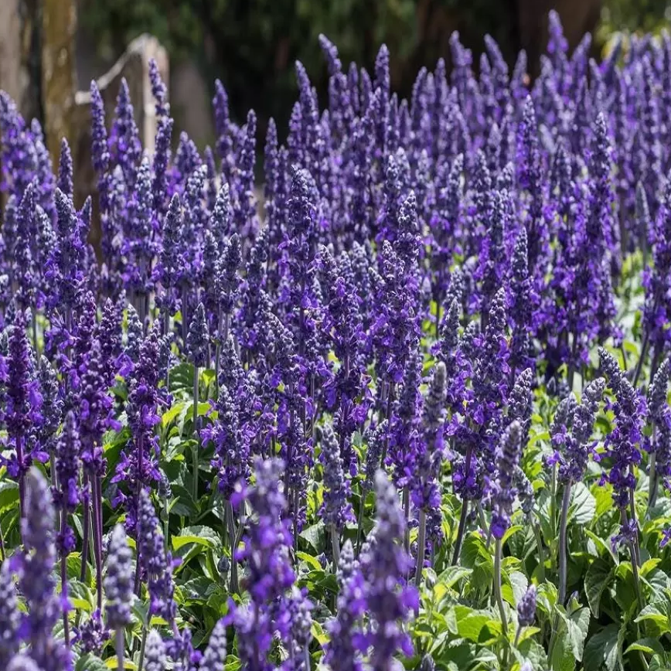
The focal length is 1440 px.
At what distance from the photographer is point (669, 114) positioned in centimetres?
518

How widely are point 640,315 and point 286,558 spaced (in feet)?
6.42

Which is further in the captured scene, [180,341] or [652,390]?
[180,341]

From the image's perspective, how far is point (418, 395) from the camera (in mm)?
2747

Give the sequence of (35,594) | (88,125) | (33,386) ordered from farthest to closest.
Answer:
1. (88,125)
2. (33,386)
3. (35,594)

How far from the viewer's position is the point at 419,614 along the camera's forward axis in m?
2.69

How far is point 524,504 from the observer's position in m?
3.11

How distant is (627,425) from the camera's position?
288 cm

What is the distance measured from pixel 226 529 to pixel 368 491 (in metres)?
0.32

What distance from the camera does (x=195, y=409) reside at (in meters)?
3.21

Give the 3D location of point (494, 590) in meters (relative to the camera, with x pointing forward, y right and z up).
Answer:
(2.65, 0.29, -0.47)

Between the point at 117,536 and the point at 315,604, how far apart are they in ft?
2.18

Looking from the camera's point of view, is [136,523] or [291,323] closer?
[136,523]

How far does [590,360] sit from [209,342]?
1.08 metres

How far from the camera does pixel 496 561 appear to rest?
247 centimetres

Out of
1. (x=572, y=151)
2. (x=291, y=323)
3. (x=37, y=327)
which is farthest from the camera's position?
(x=572, y=151)

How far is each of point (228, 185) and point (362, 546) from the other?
188cm

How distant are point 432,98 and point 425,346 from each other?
1.68m

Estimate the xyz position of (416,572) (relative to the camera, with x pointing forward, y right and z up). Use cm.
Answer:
(270, 15, -45)

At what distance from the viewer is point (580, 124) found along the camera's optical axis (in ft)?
15.9

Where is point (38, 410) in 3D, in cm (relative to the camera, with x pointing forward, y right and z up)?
(279, -57, -14)

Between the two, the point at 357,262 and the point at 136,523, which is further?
the point at 357,262

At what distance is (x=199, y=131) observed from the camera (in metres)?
13.0
